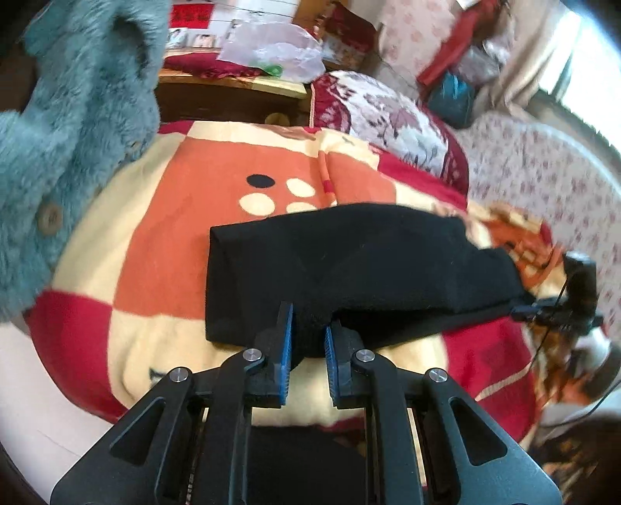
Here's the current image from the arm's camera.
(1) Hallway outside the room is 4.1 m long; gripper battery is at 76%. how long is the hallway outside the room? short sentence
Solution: The hallway outside the room is 4.1 m long.
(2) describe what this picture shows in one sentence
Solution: A two-jaw gripper is over a folded black cloth lying on a red, orange and cream patterned blanket, with fuzzy blue material on the left and floral fabrics in the background.
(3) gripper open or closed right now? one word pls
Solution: Open
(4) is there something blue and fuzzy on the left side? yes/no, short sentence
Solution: Yes, there's a fuzzy blue item on the left side.
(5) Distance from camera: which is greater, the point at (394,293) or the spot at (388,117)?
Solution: the spot at (388,117)
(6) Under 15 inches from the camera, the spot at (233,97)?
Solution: no
